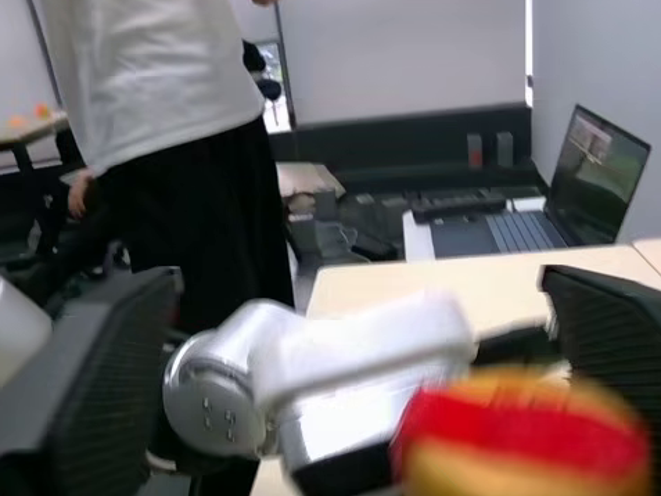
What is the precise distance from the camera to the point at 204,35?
87.1 cm

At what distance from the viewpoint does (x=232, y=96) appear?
0.897 m

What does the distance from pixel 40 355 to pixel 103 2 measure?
2.939 feet

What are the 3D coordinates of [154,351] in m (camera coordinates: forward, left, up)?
(0.094, 0.031, -0.018)

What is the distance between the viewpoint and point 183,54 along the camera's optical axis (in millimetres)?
861

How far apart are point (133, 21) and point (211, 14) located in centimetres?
12.5

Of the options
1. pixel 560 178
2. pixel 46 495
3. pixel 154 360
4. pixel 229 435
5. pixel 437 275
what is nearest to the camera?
pixel 46 495

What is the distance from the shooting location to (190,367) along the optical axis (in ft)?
0.842

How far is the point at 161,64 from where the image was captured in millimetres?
853

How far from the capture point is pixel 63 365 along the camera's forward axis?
6.9cm

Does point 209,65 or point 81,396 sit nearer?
point 81,396

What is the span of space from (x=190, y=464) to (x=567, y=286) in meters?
0.244

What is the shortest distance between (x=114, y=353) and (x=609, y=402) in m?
0.073

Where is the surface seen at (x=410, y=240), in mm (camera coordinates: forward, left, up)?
(1003, -145, 14)

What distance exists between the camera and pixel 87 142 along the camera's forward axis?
85.7 centimetres

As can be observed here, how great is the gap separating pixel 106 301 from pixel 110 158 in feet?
2.789

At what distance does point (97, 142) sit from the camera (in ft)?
2.805

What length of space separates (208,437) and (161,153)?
27.65 inches

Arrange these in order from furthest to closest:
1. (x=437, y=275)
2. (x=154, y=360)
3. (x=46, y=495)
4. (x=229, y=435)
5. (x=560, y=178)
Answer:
1. (x=560, y=178)
2. (x=437, y=275)
3. (x=229, y=435)
4. (x=154, y=360)
5. (x=46, y=495)

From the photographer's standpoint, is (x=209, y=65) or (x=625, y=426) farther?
(x=209, y=65)

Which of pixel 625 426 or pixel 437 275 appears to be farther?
pixel 437 275

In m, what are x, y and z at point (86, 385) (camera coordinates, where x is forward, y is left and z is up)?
(0.068, 0.031, -0.017)

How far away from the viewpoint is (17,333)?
28.7cm
